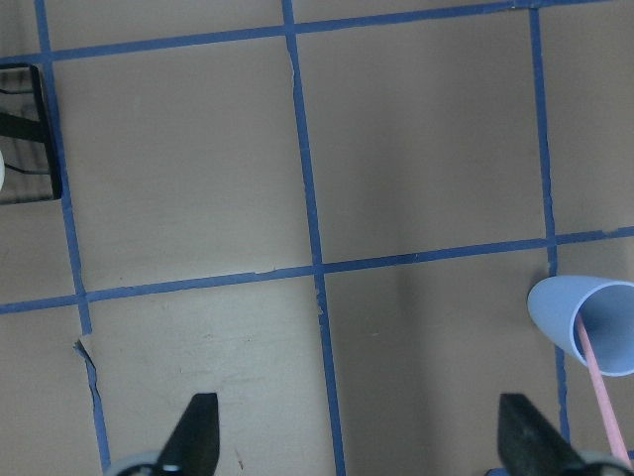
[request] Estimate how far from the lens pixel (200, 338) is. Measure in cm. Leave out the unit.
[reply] 46.7
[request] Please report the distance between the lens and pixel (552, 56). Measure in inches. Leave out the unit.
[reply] 18.0
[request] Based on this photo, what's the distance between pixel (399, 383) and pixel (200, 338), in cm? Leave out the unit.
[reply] 21.0
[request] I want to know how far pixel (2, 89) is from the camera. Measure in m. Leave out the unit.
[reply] 0.438
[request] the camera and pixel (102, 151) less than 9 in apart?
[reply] No
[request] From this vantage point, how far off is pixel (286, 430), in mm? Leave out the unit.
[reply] 475
